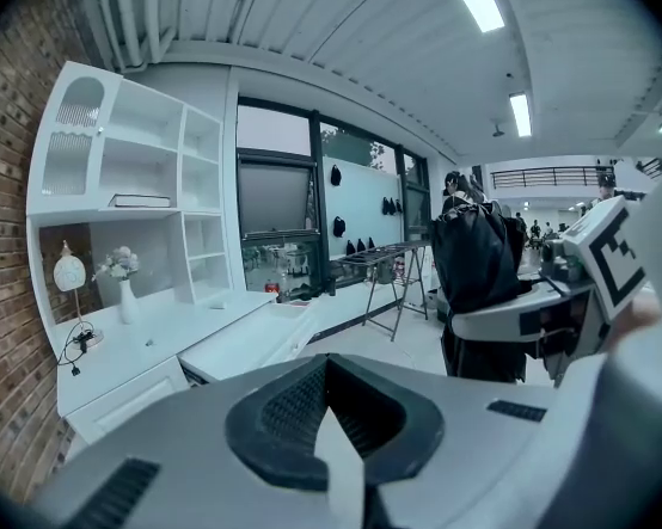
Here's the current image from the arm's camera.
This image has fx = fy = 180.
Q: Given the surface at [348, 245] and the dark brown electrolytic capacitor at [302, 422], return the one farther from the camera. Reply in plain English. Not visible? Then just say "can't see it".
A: can't see it
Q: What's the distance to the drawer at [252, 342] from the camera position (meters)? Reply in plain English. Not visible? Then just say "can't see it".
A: Roughly 0.61 m.
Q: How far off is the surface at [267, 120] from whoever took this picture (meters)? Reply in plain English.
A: It's 1.53 m away.
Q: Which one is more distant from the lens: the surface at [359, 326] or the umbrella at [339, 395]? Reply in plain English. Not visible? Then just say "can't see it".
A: can't see it
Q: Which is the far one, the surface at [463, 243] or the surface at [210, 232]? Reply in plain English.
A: The surface at [210, 232] sits farther back.
